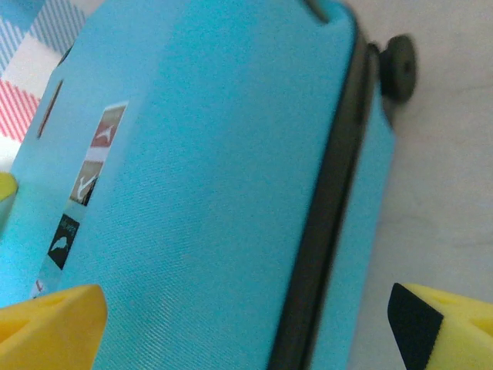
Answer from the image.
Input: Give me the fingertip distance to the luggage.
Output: It measures 5.4 centimeters.
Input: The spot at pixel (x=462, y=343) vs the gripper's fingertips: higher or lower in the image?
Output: In the image, the spot at pixel (x=462, y=343) appears lower than the gripper's fingertips.
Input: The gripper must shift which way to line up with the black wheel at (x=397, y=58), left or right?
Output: Right, no doubt.
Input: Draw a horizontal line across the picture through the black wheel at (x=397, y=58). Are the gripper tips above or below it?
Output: The gripper tips appear below the black wheel at (x=397, y=58) in the picture.
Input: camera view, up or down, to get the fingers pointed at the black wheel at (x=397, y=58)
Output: Up, in its own frame.
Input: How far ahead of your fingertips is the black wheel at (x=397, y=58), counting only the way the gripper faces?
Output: I'd say 20.2 centimeters.
